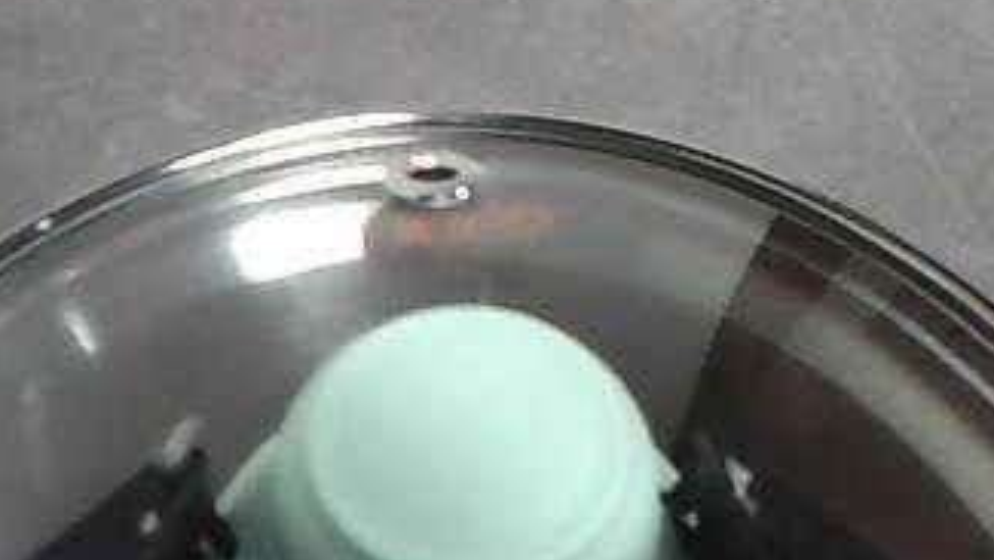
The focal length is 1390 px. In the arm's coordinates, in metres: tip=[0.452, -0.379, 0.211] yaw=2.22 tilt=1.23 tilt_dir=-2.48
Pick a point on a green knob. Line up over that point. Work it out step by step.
Green knob: pixel (463, 546)
Spot straight below the gripper: (465, 485)
Gap right in the picture ≈ 0.000 m
Gap up in the picture ≈ -0.015 m
Picture right, in the arm's axes = (cos(yaw), sin(yaw)) = (cos(2.22), sin(2.22)) = (-0.605, 0.797)
Picture up, in the arm's axes = (-sin(yaw), cos(yaw)) = (-0.797, -0.605)
Move = gap right × picture right + gap up × picture up = 0.000 × (-0.605, 0.797) + (-0.015) × (-0.797, -0.605) = (0.012, 0.009) m
Goal = tip + move = (0.452, -0.379) + (0.012, 0.009) = (0.464, -0.370) m
Length of the move = √(0.012² + 0.009²) = 0.015 m
Lined up before moving (within 0.02 m)? 0.015 < 0.02, so yes
